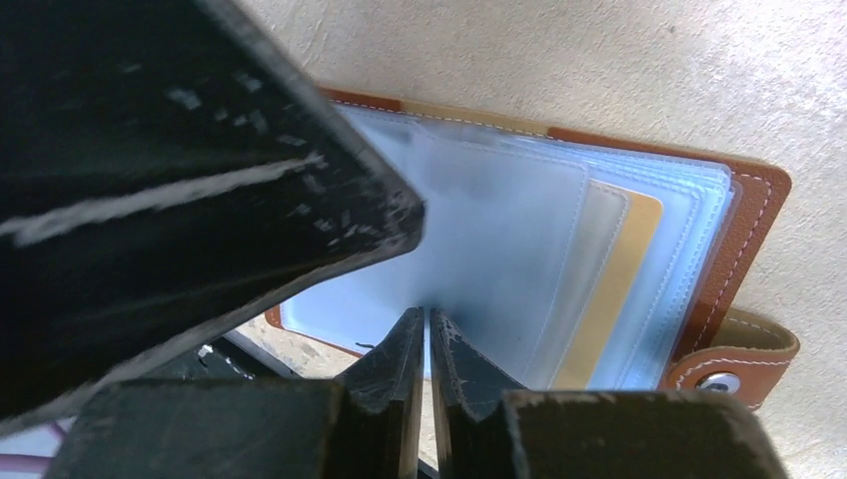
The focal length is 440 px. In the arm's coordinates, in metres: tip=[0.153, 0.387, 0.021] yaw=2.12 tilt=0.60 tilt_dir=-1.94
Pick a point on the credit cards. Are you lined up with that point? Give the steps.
Credit cards: pixel (612, 289)
Spot straight below the gripper: (428, 319)
Offset right in the image ≈ 0.057 m
Offset up in the image ≈ 0.020 m
Image right, in the arm's axes = (cos(yaw), sin(yaw)) = (cos(2.12), sin(2.12)) = (-0.522, 0.853)
Image up, in the arm's axes = (-sin(yaw), cos(yaw)) = (-0.853, -0.522)
Move = offset right · image right + offset up · image up = 0.057 · (-0.522, 0.853) + 0.020 · (-0.853, -0.522) = (-0.047, 0.038) m
Target = tip + move = (0.153, 0.387) + (-0.047, 0.038) = (0.106, 0.425) m
Length of the move = √((-0.047)² + 0.038²) = 0.060 m
Lined up (within 0.02 m)? 0.060 ≥ 0.02, so no
